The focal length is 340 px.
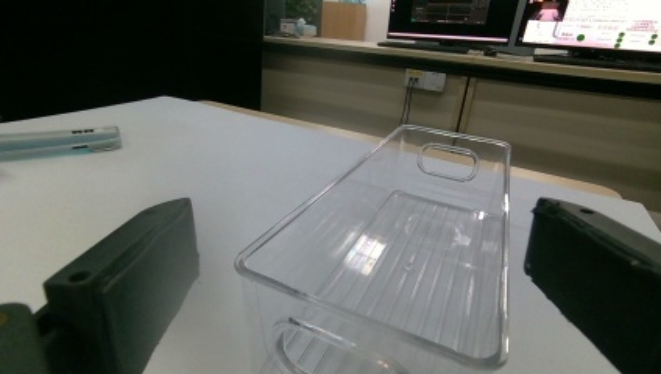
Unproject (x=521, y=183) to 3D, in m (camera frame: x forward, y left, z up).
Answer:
(0.402, -0.228, 0.004)

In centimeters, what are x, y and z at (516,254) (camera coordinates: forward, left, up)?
(27.1, -15.0, -5.5)

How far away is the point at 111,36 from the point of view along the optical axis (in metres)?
0.90

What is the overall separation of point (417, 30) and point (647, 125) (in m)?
1.07

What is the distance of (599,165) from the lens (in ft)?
4.36

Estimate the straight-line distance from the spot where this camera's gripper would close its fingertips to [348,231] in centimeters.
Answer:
13.9

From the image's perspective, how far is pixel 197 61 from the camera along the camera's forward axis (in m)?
1.20

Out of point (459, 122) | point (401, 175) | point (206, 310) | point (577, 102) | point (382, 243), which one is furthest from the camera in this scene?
point (459, 122)

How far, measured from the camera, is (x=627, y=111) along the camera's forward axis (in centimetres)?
122.6

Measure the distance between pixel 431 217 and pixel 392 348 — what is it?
0.22m

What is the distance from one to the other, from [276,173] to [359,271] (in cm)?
18.3

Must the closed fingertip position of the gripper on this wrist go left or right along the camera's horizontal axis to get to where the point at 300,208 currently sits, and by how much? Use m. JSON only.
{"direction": "left", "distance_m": 0.023}

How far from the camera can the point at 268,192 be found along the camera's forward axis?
1.137 feet

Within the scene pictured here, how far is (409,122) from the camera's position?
1.58m

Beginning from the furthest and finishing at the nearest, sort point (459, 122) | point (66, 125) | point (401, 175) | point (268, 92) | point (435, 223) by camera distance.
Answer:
point (268, 92) → point (459, 122) → point (66, 125) → point (401, 175) → point (435, 223)

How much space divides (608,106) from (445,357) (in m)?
1.56

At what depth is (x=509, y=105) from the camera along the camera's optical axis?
4.569ft

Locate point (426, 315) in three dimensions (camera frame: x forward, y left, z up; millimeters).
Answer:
(211, -60, -81)

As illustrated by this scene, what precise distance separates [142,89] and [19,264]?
0.93 meters

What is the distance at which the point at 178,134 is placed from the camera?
49.2cm

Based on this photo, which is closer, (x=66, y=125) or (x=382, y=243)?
(x=382, y=243)

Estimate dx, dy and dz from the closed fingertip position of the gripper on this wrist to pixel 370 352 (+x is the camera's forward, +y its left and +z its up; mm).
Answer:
(3, -5, -50)

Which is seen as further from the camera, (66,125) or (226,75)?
(226,75)

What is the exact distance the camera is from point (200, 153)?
1.415 ft

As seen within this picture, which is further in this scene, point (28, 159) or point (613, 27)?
point (613, 27)

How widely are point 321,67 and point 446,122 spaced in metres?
0.65

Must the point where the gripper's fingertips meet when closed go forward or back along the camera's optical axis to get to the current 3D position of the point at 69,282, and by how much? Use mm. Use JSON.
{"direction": "back", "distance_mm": 61}
